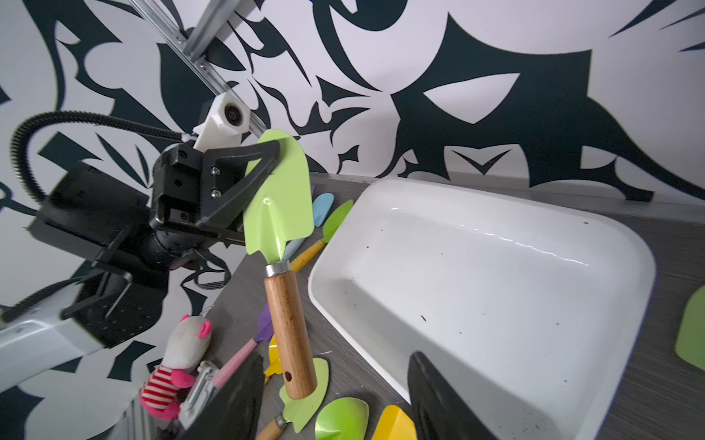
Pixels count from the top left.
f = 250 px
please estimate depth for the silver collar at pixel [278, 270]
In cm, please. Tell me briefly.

From the viewpoint of this photo, the silver collar at pixel [278, 270] is 17.2 centimeters away.

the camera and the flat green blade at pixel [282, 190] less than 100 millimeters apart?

No.

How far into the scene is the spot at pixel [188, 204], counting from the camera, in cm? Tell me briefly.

In this image, the depth of the spot at pixel [188, 204] is roughly 20.0 centimeters.

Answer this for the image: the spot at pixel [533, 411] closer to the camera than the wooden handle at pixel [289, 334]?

No.

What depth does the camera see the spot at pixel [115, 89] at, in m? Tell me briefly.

The spot at pixel [115, 89] is at a depth of 0.528 meters.

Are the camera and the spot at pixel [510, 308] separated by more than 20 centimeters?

Yes.

